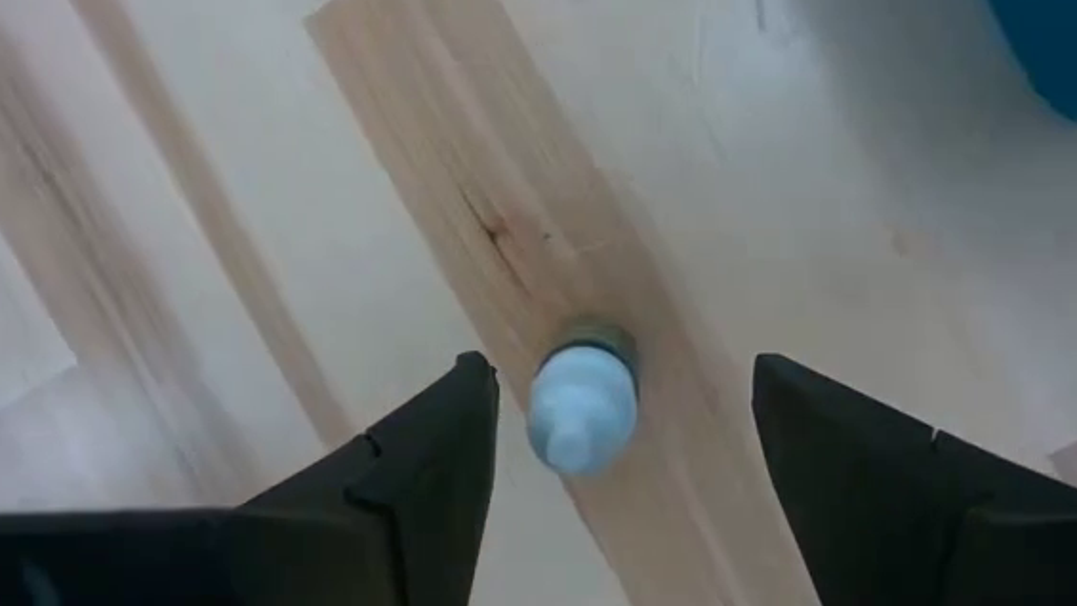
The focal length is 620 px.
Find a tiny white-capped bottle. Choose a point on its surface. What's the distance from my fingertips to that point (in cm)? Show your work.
Where the fingertips would meet: at (628, 376), depth ≈ 10.9 cm
Tiny white-capped bottle: at (586, 383), depth ≈ 9.3 cm
Forward = object depth − fingertip depth = 9.3 − 10.9 = -1.6 cm
Right of the fingertips ≈ -0.8 cm
Down from the fingertips ≈ -0.1 cm
Total distance = √(forward² + right² + down²) = √((-1.6)² + (-0.8)² + (-0.1)²) = 1.8 cm
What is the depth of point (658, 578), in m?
0.136
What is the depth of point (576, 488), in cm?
13.5
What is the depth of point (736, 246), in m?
0.126
